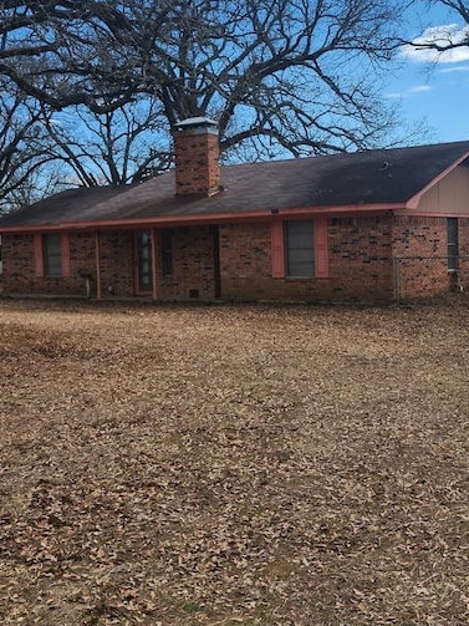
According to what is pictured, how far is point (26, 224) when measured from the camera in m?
22.9

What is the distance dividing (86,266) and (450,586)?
19102 mm

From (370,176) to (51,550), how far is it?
1534 centimetres

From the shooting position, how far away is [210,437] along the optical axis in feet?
20.9

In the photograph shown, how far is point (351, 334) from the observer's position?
1265 centimetres

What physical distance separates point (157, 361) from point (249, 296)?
8.89 m

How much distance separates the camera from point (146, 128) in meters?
35.3

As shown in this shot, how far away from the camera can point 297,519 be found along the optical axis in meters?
4.64

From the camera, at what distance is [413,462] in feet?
18.5

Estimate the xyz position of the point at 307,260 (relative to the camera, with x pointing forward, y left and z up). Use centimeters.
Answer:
(1801, -168, 121)

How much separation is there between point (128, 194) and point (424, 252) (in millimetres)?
9720

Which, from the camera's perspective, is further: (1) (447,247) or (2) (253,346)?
(1) (447,247)

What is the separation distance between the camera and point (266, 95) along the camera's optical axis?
13.4 metres

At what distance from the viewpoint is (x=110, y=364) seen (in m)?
9.95

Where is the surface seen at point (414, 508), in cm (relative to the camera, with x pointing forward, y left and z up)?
(476, -107, -115)

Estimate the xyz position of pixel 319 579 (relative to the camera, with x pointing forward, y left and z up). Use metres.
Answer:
(3.88, -0.41, -1.28)

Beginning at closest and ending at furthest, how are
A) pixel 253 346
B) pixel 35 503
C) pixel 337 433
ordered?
pixel 35 503 < pixel 337 433 < pixel 253 346

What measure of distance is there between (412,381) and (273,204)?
9954 mm

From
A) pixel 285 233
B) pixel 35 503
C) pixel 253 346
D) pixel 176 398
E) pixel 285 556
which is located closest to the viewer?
pixel 285 556

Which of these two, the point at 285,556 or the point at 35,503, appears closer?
the point at 285,556

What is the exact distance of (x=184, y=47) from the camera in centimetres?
1272

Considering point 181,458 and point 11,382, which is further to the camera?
point 11,382

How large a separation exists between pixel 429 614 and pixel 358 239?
46.2 ft
